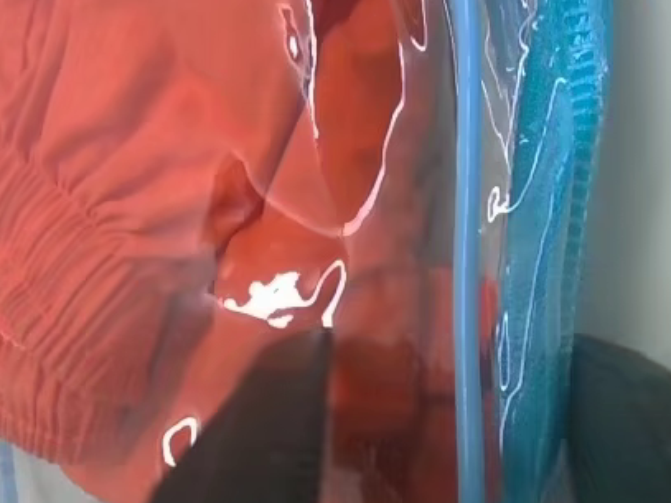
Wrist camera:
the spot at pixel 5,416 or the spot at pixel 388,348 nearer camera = spot at pixel 388,348
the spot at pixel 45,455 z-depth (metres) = 0.13
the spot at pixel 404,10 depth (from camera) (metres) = 0.10
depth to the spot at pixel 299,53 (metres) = 0.11
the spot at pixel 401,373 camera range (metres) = 0.10
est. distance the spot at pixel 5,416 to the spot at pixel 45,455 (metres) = 0.01
